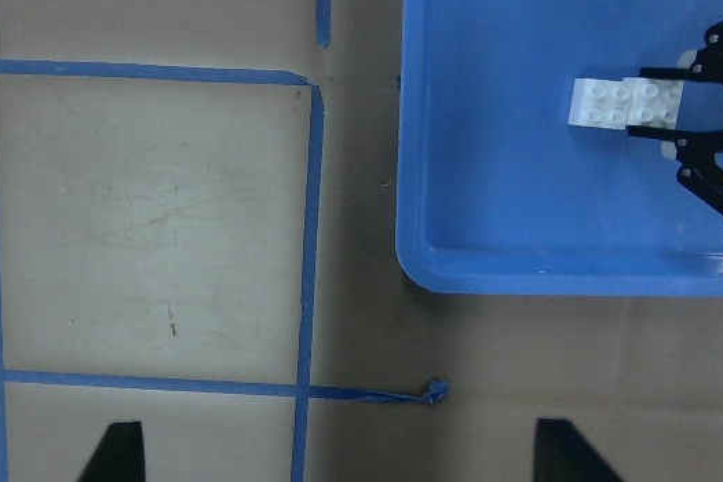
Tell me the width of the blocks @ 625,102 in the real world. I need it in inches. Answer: 1.3 inches wide.
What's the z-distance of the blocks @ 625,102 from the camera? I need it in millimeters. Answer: About 432 millimeters from the camera.
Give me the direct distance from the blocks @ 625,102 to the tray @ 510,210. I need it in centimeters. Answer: About 10.5 centimeters.
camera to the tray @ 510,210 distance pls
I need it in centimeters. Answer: Close to 46.8 centimeters.
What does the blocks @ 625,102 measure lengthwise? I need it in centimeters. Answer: 7.1 centimeters.
